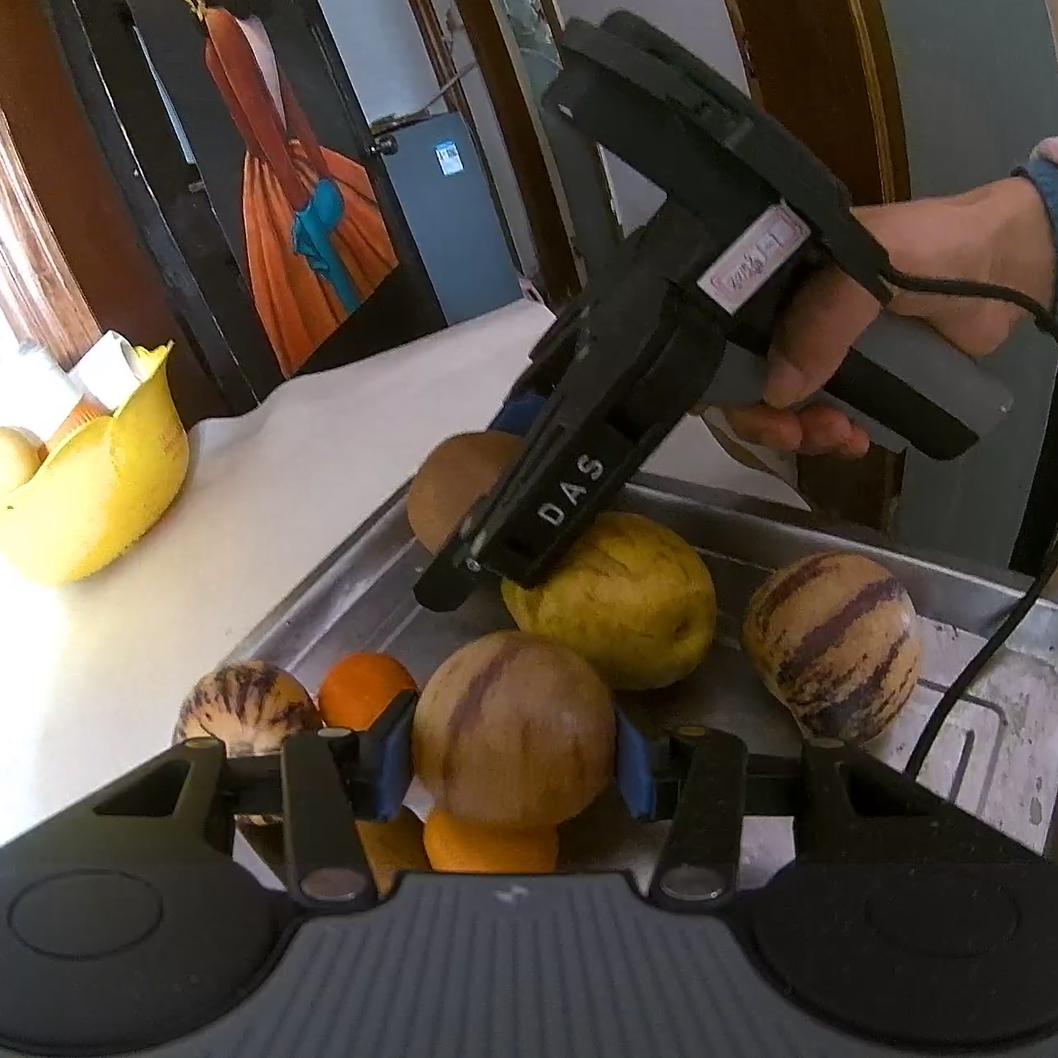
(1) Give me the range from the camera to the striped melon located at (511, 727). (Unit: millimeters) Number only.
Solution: 116
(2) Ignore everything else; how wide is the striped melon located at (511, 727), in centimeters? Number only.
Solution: 4.2
